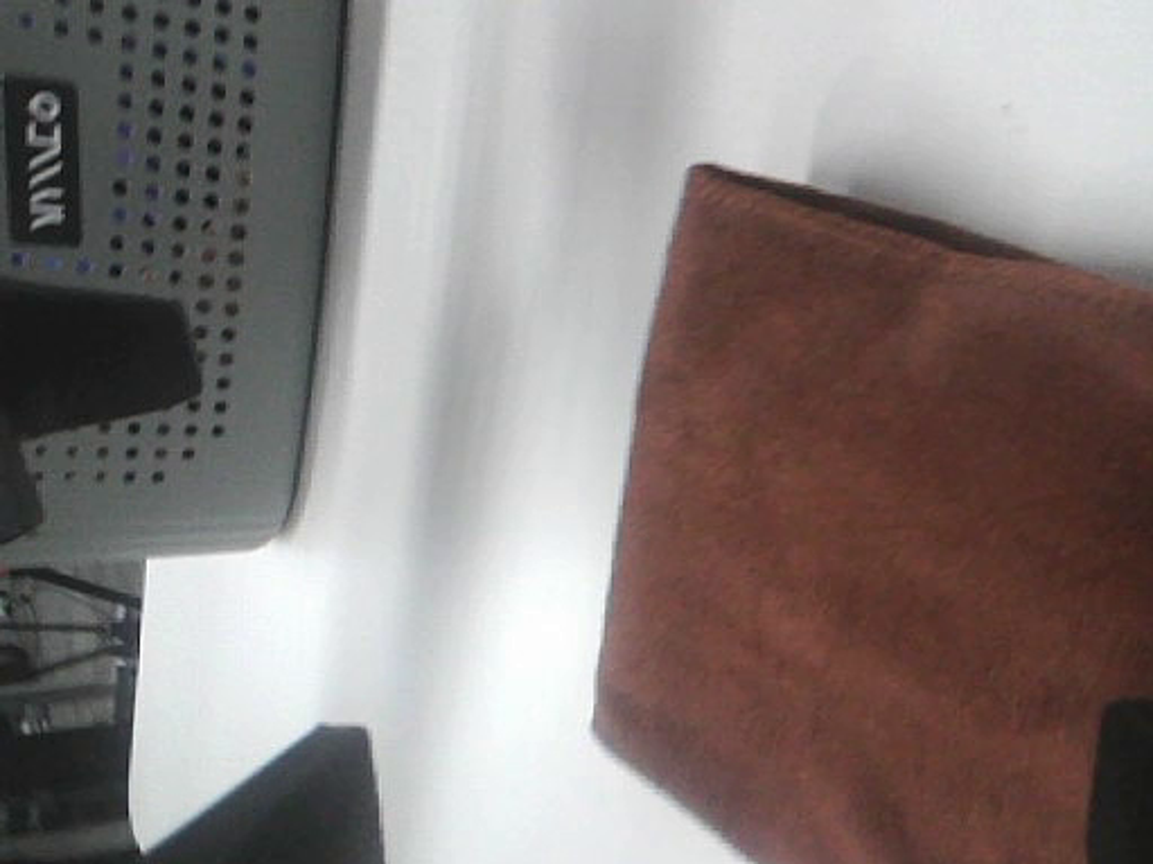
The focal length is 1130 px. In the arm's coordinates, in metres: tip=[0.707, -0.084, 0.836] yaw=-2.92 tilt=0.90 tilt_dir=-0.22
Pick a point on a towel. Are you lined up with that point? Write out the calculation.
Towel: at (991, 655)
Spot straight below the gripper: (1014, 723)
Gap right in the image ≈ -0.004 m
Gap up in the image ≈ 0.009 m
Image right, in the arm's axes = (cos(yaw), sin(yaw)) = (cos(-2.92), sin(-2.92)) = (-0.976, -0.220)
Image up, in the arm's axes = (-sin(yaw), cos(yaw)) = (0.220, -0.976)
Move = gap right · image right + gap up · image up = -0.004 · (-0.976, -0.220) + 0.009 · (0.220, -0.976) = (0.006, -0.008) m
Target = tip + move = (0.707, -0.084) + (0.006, -0.008) = (0.713, -0.092) m
Distance to move = √(0.006² + (-0.008)²) = 0.010 m
Lined up (within 0.02 m)? 0.010 < 0.02, so yes
